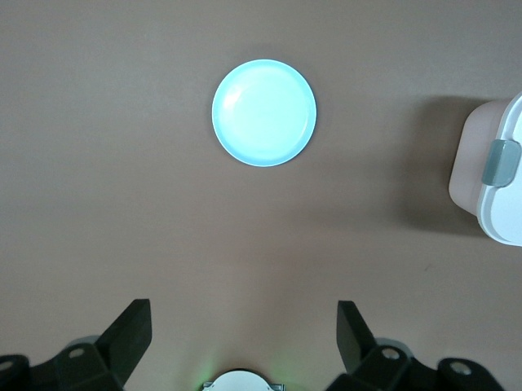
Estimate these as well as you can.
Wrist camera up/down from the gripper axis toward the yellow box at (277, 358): no yellow box in this image
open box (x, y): not in frame
